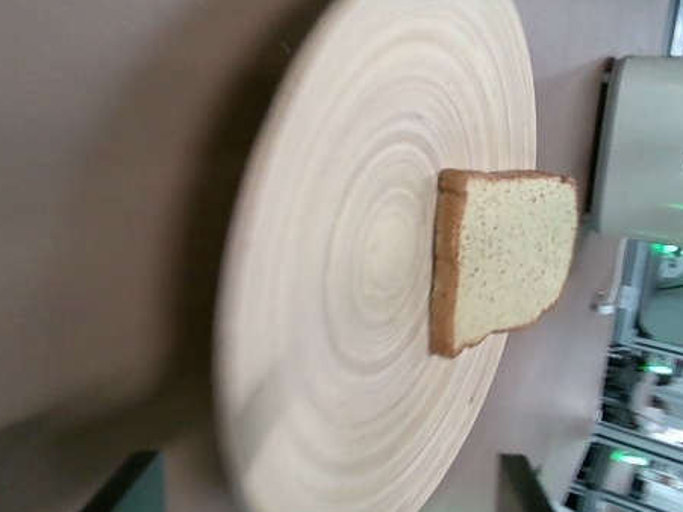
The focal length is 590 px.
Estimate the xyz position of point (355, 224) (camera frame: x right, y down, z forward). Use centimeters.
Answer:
(0.6, -1.3, 24.3)

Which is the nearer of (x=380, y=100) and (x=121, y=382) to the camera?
(x=121, y=382)

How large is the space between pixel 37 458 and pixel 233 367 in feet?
0.20

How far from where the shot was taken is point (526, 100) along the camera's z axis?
0.38 metres

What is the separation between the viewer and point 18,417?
167 mm

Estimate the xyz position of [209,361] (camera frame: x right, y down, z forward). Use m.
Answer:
(-0.050, 0.040, 0.225)

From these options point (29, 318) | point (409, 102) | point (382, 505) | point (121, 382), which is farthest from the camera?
point (382, 505)

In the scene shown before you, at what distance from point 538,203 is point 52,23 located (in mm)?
284

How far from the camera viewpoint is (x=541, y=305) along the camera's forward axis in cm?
40.7

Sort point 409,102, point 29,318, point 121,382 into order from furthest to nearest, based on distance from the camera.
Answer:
1. point 409,102
2. point 121,382
3. point 29,318

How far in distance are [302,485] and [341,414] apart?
0.114 feet

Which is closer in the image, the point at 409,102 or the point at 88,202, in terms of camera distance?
the point at 88,202

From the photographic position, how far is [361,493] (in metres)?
0.30

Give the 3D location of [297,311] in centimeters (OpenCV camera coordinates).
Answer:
(-1.6, 2.0, 21.9)

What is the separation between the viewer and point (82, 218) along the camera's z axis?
6.73 inches

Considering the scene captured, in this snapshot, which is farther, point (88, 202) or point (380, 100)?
point (380, 100)

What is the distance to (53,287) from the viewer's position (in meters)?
0.17

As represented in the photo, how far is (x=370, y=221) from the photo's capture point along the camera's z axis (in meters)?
0.25

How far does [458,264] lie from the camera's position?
307mm

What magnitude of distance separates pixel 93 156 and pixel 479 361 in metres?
0.31

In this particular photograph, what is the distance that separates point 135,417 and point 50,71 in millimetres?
112

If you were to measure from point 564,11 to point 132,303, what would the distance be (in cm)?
50.0

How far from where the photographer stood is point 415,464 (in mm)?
352
